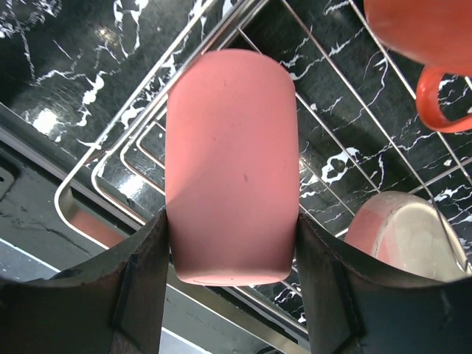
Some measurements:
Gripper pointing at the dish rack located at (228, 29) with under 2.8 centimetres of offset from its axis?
no

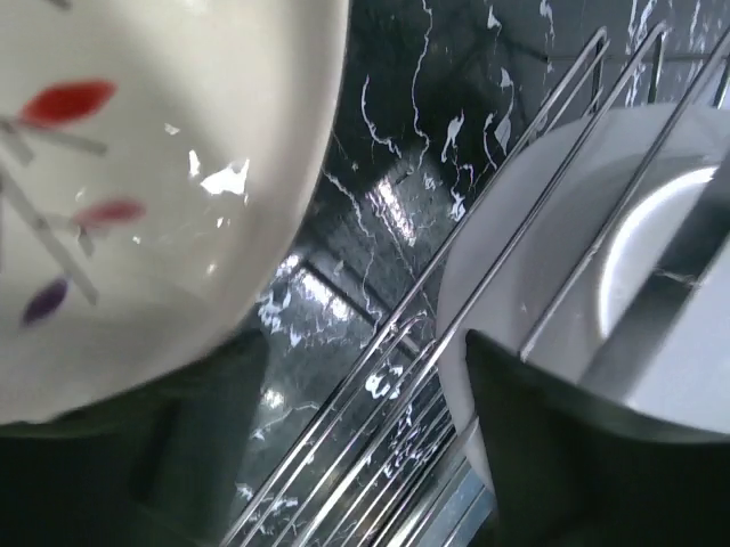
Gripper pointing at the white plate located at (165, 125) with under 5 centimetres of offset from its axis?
no

